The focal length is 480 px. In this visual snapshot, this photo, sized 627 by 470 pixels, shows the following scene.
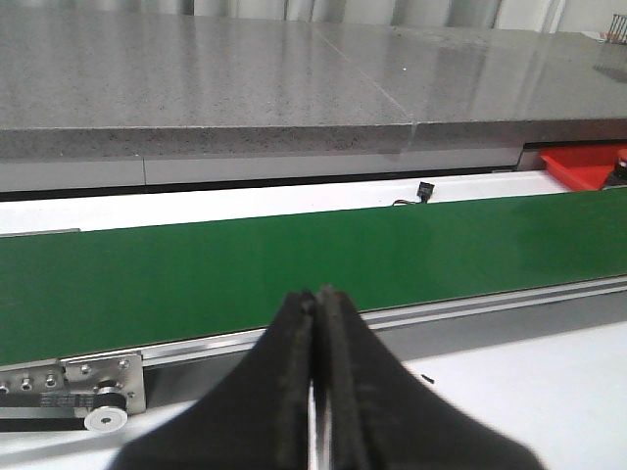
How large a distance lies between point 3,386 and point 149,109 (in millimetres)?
410

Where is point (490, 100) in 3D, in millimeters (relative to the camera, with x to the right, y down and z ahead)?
(295, -192, 814)

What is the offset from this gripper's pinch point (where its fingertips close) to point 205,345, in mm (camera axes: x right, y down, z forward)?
(-82, 66, 251)

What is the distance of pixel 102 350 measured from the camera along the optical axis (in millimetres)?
347

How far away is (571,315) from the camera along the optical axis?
0.54 metres

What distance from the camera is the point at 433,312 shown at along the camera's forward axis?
1.410 ft

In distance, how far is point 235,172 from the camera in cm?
67.7

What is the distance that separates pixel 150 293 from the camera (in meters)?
0.40

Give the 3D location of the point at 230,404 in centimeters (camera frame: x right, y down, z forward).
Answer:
(-1.1, 2.6, 6.5)

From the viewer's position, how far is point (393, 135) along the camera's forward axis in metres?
0.70

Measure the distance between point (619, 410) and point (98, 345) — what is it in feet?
1.48

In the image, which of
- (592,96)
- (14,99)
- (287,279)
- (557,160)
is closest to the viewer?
(287,279)

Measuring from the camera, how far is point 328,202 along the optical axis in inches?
26.60

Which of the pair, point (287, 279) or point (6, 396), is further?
point (287, 279)

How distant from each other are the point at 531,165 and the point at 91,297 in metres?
0.70

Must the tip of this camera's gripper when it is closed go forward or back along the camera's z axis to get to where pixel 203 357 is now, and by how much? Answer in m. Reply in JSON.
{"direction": "forward", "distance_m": 0.267}

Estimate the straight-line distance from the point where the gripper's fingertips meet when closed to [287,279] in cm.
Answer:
31.5

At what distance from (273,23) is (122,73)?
1.533 feet

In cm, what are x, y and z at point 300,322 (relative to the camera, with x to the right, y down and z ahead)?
(-0.3, 2.1, 9.4)

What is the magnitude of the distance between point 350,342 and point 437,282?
0.38 metres

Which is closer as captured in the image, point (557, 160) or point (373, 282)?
point (373, 282)

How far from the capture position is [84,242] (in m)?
0.44

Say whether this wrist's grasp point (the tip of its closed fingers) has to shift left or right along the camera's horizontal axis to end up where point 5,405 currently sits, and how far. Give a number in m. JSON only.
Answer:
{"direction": "left", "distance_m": 0.200}

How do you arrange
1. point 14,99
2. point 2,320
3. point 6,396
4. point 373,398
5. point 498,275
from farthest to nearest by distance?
1. point 14,99
2. point 498,275
3. point 2,320
4. point 6,396
5. point 373,398

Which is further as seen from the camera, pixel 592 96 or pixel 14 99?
pixel 592 96

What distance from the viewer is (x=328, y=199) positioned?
2.241 ft

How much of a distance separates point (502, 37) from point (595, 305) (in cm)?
88.3
